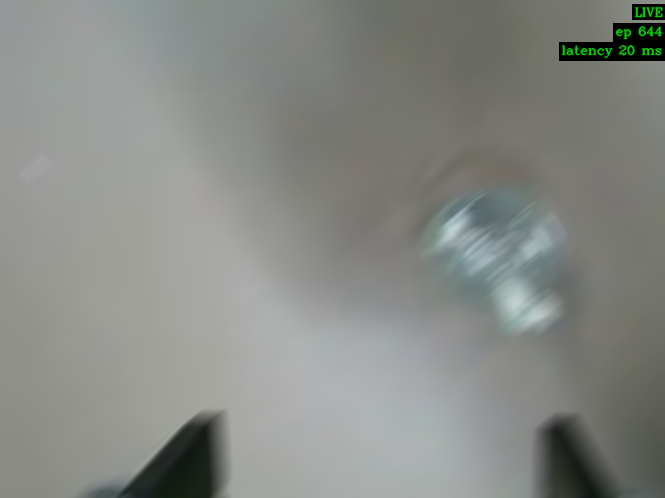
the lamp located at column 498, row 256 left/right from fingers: 57 mm right.
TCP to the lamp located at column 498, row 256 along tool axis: 189 mm.
